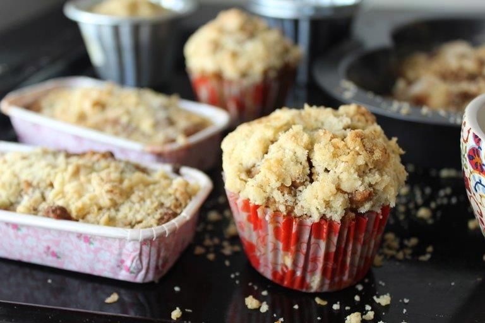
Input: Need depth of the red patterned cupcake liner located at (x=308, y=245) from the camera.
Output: About 0.373 m
